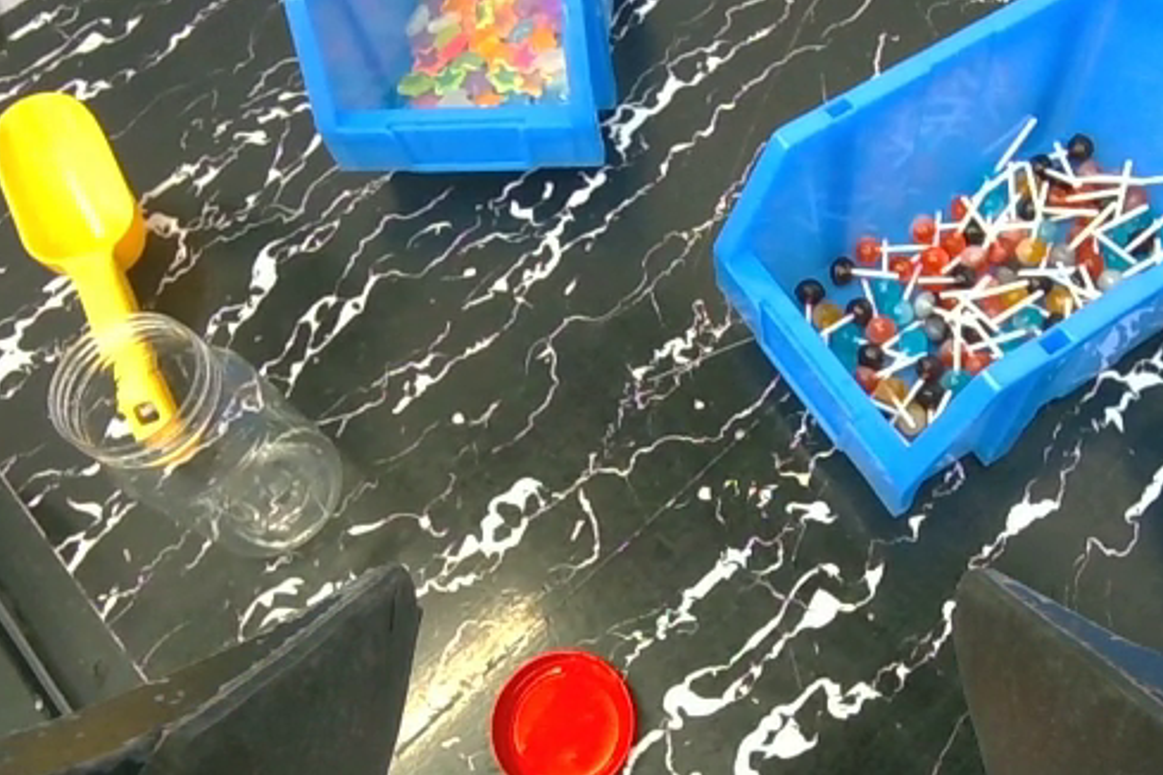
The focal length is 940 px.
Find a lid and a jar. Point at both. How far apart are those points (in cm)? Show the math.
Lid: pixel (560, 723), depth ≈ 41.9 cm
Jar: pixel (234, 467), depth ≈ 38.8 cm
Offset in the image plane ≈ 17.6 cm
Depth offset = 41.9 - 38.8 = 3.1 cm
Total distance = sqrt(offset in the image plane^2 + depth offset^2) = sqrt(17.6^2 + 3.1^2) = 17.9 cm
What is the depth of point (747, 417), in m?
0.475
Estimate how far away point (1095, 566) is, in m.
0.433
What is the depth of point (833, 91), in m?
0.553
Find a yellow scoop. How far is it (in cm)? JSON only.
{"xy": [63, 184], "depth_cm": 52.6}
